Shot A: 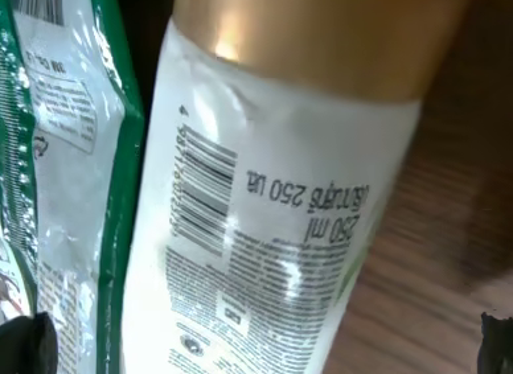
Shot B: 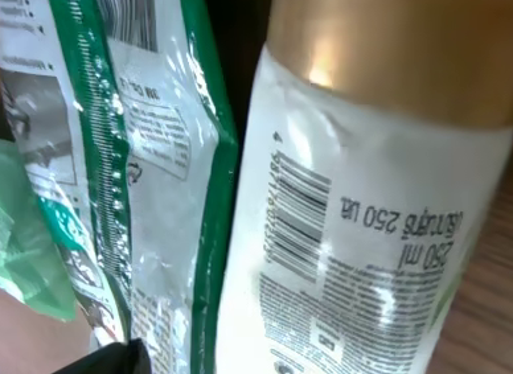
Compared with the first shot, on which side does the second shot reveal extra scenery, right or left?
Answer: Left.
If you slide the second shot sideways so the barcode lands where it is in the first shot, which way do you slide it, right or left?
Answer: Left.
